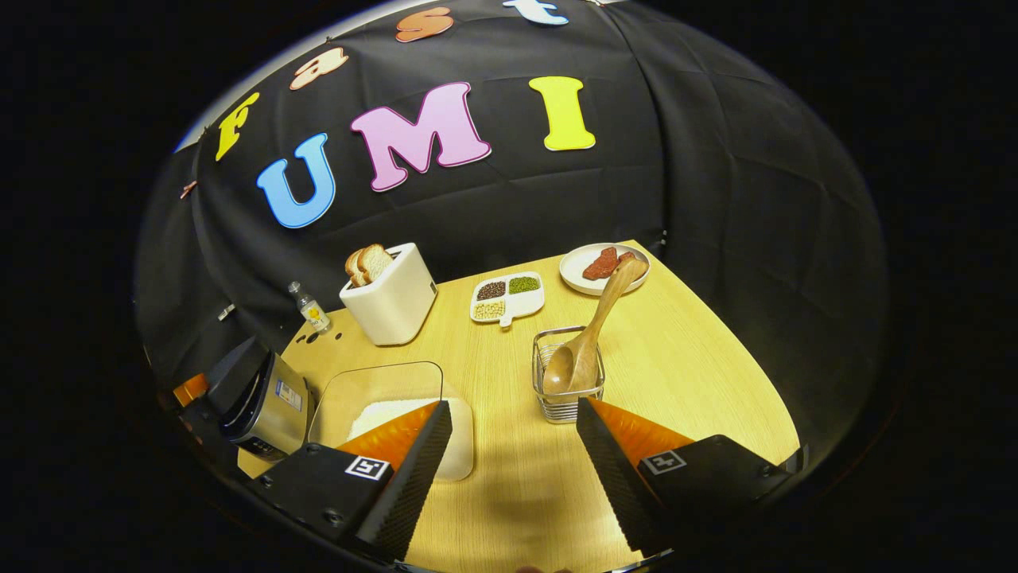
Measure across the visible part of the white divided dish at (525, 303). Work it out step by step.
Actual size ≈ 16.4 cm
Edges: (468, 309), (544, 293)
Size in the image = √((544 - 468)² + (309 - 293)²) = 78 px
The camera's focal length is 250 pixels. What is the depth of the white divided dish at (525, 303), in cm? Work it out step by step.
Depth = focal length · actual size / size in the image = 250 · 16.4 / 78 = 52.6 cm
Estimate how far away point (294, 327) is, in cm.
77.7
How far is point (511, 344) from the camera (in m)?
0.43
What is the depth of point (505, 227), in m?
0.74
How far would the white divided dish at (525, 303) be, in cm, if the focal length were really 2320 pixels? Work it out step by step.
Depth = focal length · actual size / size in the image = 2320 · 16.4 / 78 = 487.8 cm
